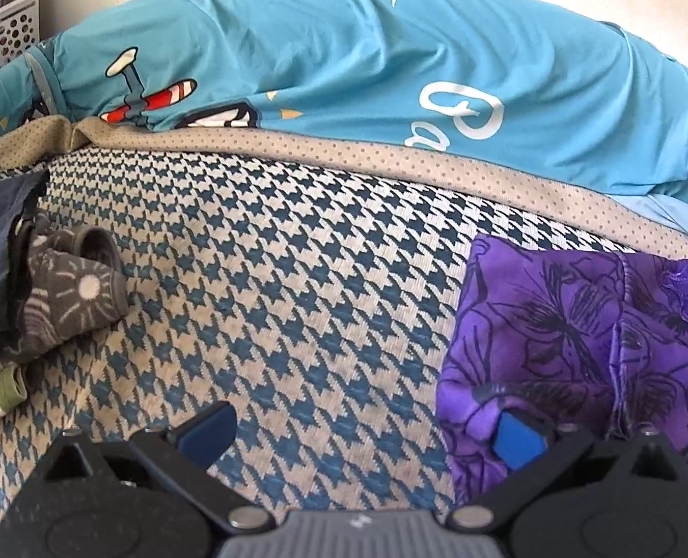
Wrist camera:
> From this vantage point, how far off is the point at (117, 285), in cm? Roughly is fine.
Its depth is about 21 centimeters.
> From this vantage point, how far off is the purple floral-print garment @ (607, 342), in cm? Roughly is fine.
Its depth is about 18 centimeters.
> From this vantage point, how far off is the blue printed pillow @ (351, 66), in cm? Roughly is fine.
Its depth is about 29 centimeters.
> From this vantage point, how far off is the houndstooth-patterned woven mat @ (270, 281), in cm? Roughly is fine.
Its depth is about 25 centimeters.
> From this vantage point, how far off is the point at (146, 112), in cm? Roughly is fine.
Its depth is about 37 centimeters.
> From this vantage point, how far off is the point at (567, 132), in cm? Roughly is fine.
Its depth is about 27 centimeters.
